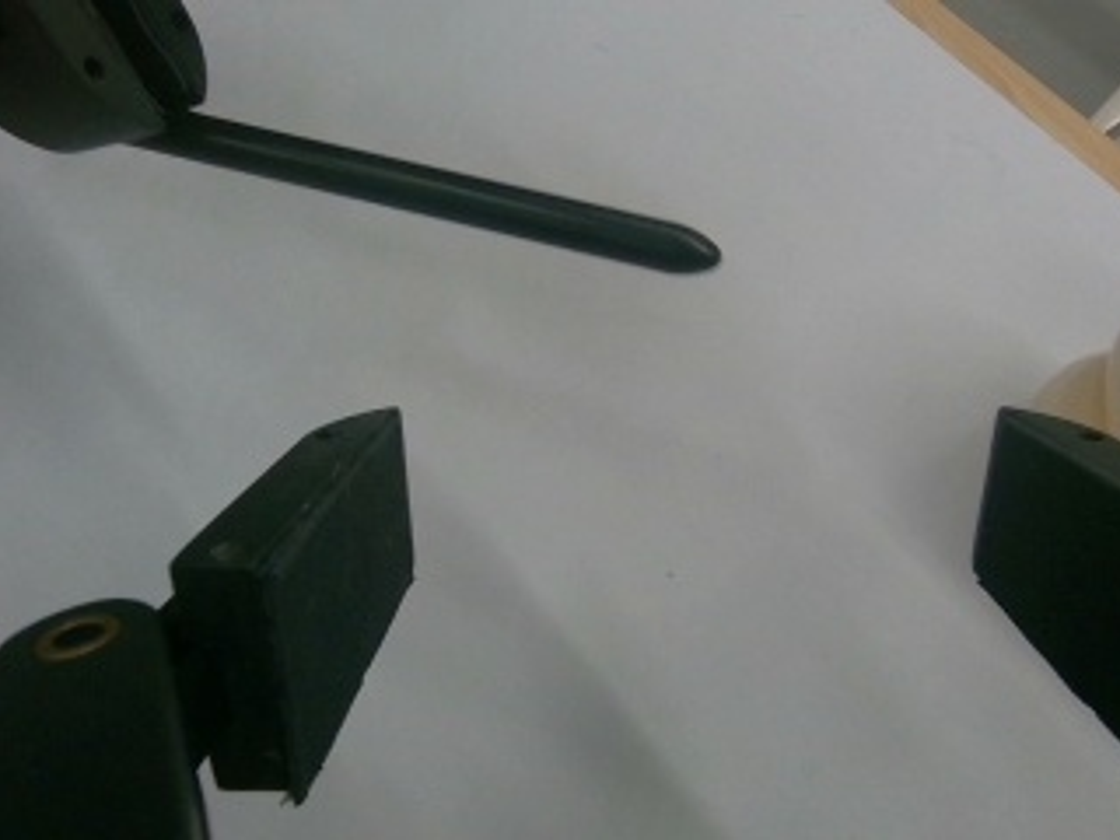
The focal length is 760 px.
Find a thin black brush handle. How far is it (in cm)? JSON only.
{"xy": [589, 229], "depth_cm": 10.9}
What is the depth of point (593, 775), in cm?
15.1
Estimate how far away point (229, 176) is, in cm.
20.5
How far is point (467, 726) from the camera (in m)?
0.149
